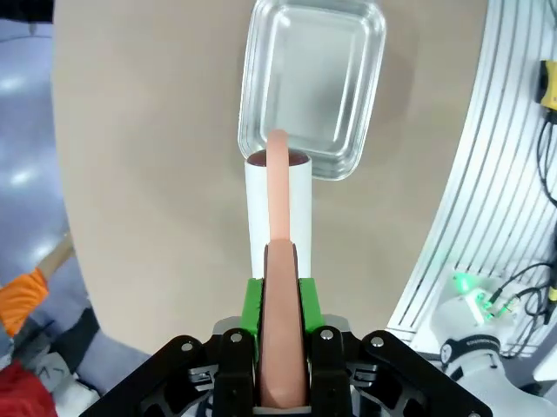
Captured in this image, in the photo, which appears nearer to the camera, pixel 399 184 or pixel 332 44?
pixel 332 44

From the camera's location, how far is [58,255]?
1.580m

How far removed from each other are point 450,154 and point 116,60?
45.1 cm

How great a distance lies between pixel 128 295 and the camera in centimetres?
56.4

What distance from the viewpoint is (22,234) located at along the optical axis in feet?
6.024

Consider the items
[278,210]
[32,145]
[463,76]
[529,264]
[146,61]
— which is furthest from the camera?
[32,145]

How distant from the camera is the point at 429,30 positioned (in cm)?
27.9

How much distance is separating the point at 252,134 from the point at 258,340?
10.25 inches

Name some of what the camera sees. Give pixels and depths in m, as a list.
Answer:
- roller [278, 200]: 0.159 m
- pan [313, 82]: 0.333 m
- tabletop [149, 174]: 0.429 m

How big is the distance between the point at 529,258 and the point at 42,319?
3169 millimetres

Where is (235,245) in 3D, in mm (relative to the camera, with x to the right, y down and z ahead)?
(-61, 47, 454)

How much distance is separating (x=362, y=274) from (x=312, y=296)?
326mm

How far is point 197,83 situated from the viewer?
1.175 ft

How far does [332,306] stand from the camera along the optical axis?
18.55 inches

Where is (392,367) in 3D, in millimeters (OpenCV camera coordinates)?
(38, 50, 90)

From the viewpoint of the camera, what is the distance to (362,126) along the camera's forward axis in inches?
11.51

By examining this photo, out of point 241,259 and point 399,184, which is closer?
point 399,184

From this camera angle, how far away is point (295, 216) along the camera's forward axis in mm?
187
